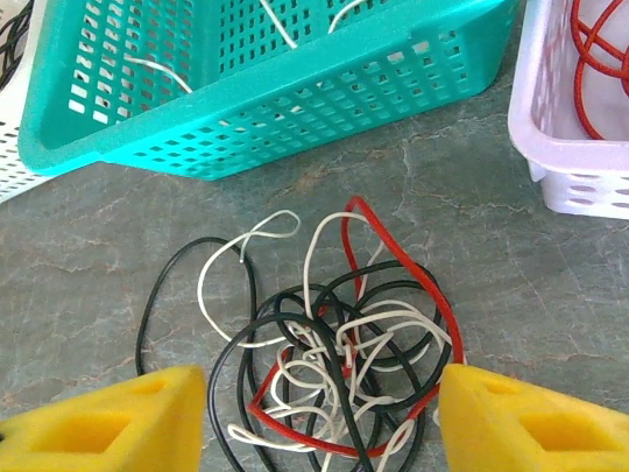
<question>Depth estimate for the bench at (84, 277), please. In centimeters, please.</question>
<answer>33.6 cm</answer>
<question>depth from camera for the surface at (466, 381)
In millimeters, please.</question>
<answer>81 mm</answer>
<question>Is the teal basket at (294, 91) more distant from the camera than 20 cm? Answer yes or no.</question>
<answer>no</answer>
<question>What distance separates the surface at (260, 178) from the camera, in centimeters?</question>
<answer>28.8 cm</answer>
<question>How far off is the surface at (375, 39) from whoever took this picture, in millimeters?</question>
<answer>147 mm</answer>
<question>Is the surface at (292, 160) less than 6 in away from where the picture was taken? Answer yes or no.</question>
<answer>no</answer>
